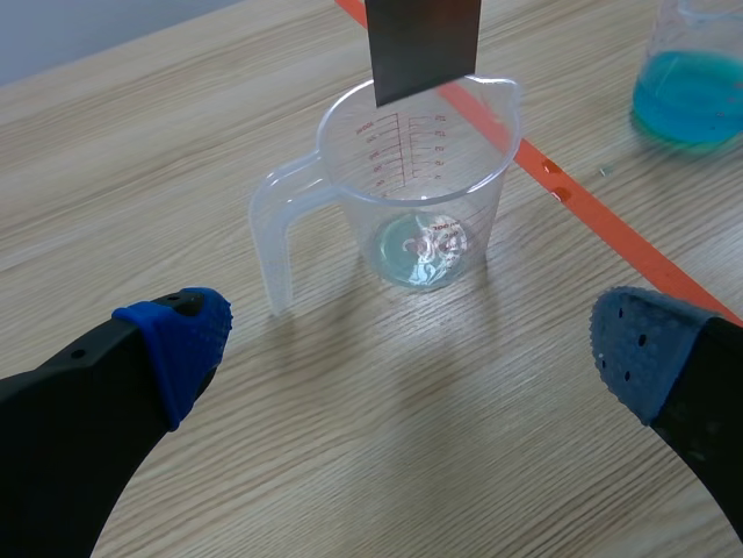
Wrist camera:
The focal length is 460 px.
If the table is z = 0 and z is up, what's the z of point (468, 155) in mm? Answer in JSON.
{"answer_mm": 52}
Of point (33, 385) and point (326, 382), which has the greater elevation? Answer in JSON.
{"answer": "point (33, 385)"}
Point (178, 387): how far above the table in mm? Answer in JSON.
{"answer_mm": 146}
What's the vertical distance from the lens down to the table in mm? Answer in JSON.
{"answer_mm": 229}
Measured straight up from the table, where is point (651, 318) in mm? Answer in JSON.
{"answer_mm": 150}
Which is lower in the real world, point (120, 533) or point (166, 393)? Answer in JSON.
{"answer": "point (120, 533)"}
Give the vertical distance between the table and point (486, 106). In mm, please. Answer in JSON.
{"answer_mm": 84}
